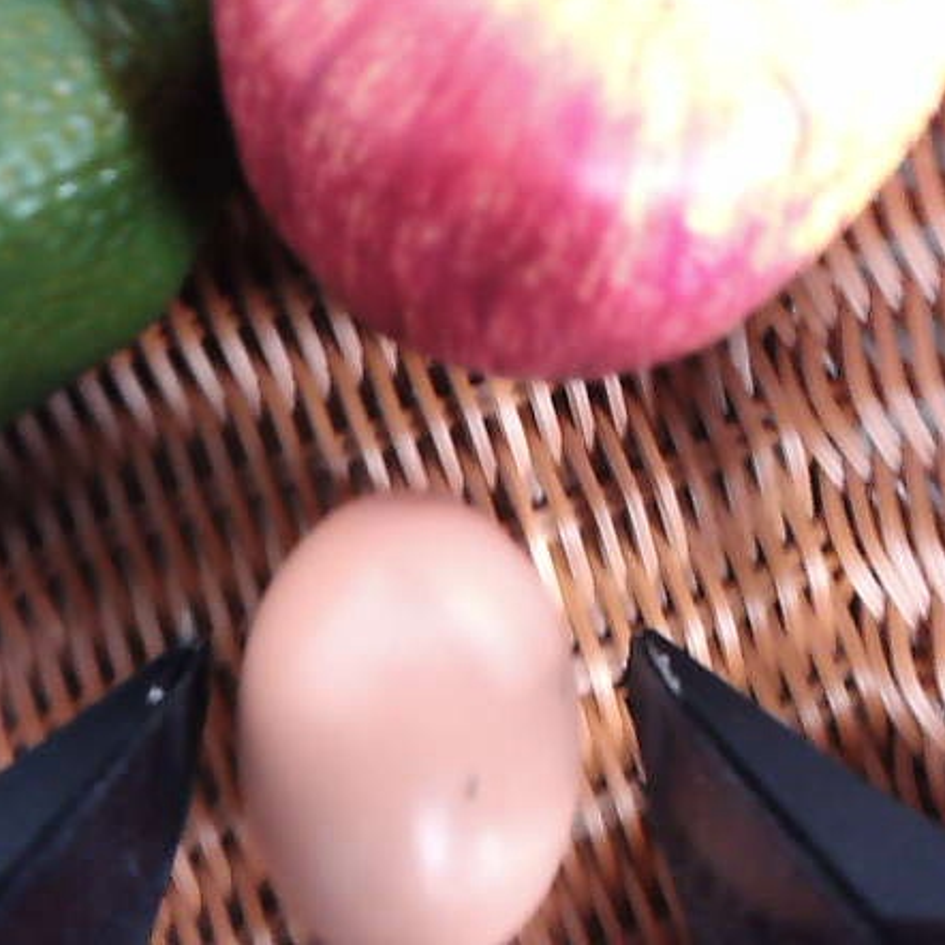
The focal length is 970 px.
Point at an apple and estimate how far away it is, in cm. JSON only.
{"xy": [546, 144], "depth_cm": 7.3}
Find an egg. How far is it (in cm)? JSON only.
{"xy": [409, 710], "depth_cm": 10.6}
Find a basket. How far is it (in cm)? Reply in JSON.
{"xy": [837, 501], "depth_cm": 14.3}
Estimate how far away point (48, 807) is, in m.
0.08
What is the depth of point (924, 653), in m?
0.14
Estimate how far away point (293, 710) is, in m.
0.11
